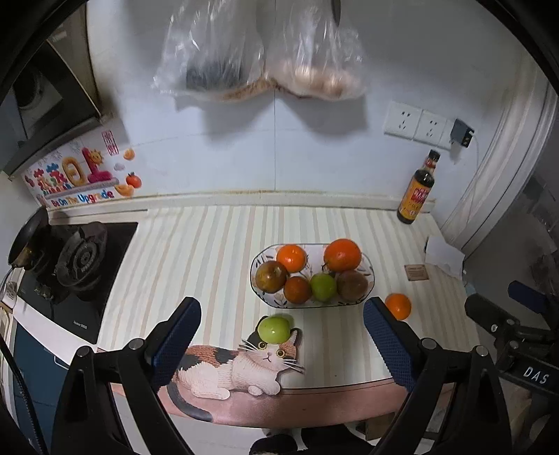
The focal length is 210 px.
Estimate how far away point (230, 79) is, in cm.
27.5
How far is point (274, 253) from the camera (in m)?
0.498
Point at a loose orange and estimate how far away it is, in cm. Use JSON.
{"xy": [398, 306], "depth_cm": 38.3}
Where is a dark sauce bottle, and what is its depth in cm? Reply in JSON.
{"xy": [417, 195], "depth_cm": 50.2}
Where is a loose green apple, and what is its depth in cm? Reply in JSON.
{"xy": [274, 329], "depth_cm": 35.6}
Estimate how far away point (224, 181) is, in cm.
56.6
